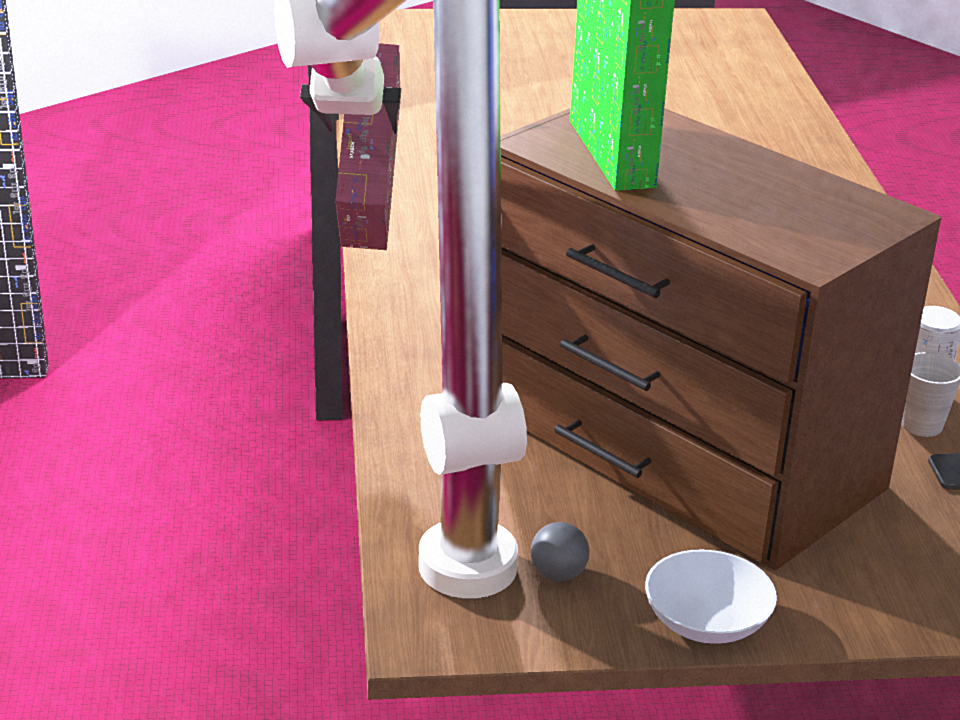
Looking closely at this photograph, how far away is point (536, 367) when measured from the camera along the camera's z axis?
2140 millimetres

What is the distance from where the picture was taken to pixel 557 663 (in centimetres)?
184.3

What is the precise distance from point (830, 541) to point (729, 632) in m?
0.269

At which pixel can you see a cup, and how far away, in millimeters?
[930, 393], 2191 millimeters

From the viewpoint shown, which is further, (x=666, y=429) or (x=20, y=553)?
(x=20, y=553)

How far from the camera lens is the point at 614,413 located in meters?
2.069

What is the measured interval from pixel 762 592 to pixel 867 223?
42.6 cm

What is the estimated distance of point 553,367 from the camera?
2124 mm

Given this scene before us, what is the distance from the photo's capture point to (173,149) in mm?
4380

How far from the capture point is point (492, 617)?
74.92 inches

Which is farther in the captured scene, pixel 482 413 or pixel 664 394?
pixel 664 394

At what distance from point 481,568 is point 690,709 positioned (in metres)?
0.906

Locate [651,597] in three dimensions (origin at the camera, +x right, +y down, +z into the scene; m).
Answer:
(0.188, 0.260, 1.895)

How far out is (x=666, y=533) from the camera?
2.043 m

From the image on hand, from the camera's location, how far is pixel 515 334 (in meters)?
2.146

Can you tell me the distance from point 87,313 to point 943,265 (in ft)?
6.340

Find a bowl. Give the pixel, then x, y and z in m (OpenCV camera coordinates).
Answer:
(710, 595), at (0.259, 0.264, 1.940)

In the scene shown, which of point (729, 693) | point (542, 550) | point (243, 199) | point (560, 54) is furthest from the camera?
point (243, 199)

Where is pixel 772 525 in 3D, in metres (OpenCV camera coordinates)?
(0.334, 0.189, 1.972)
